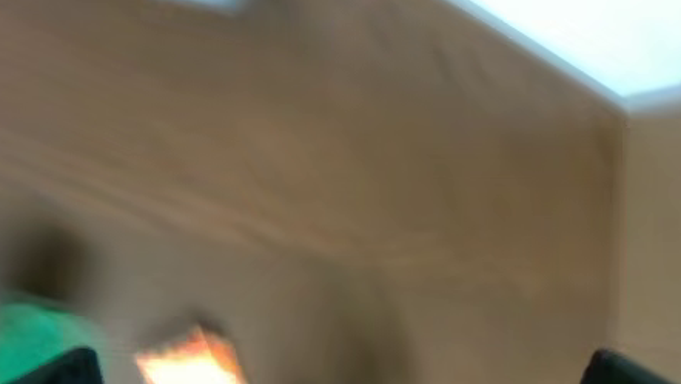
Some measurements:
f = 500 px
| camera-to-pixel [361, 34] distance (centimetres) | 55.9 |
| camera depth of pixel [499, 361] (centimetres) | 64.7 |
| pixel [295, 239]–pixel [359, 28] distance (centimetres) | 24.6 |
